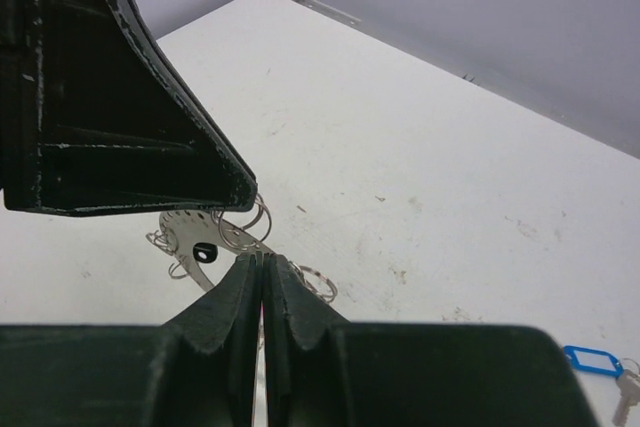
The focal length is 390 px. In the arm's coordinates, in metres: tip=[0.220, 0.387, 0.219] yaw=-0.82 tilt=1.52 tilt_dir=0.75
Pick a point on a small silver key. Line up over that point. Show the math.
Small silver key: at (628, 395)
Where the gripper would land: (263, 389)
Error right in the picture ≈ 0.306 m
Error up in the picture ≈ -0.004 m
Picture right, in the arm's axes = (cos(yaw), sin(yaw)) = (cos(-0.82), sin(-0.82)) = (0.682, -0.731)
Picture up, in the arm's axes = (-sin(yaw), cos(yaw)) = (0.731, 0.682)
Move = error right * picture right + error up * picture up = 0.306 * (0.682, -0.731) + (-0.004) * (0.731, 0.682) = (0.206, -0.226) m
Goal = tip + move = (0.220, 0.387) + (0.206, -0.226) = (0.426, 0.161) m
Length of the move = sqrt(0.206^2 + (-0.226)^2) = 0.306 m
Lined up before the move (within 0.02 m)? 0.306 >= 0.02, so no
